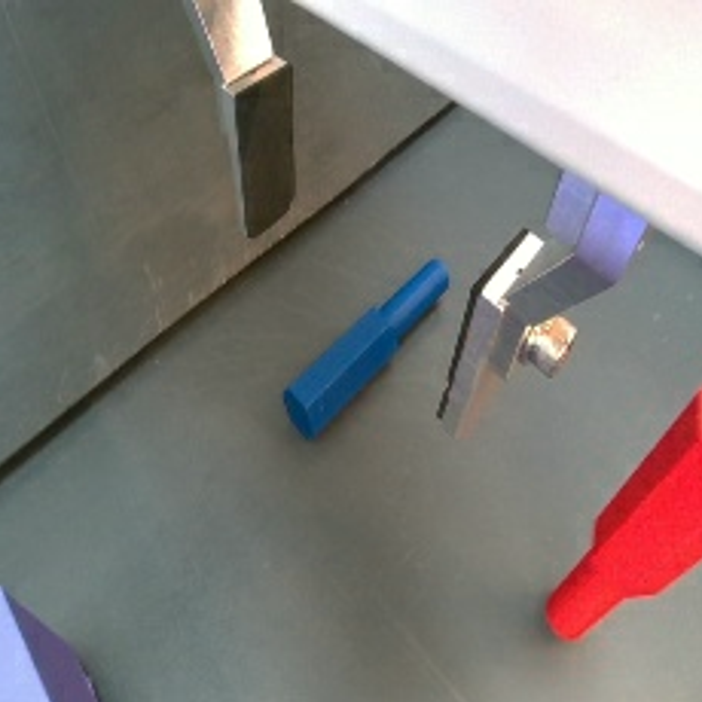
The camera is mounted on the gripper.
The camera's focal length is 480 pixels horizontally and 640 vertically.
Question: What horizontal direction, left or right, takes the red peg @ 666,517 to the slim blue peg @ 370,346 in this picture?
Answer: Left.

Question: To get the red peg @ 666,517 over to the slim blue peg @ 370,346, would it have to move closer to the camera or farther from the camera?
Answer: Farther.

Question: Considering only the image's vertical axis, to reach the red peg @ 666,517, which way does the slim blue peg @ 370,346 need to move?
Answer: Down.

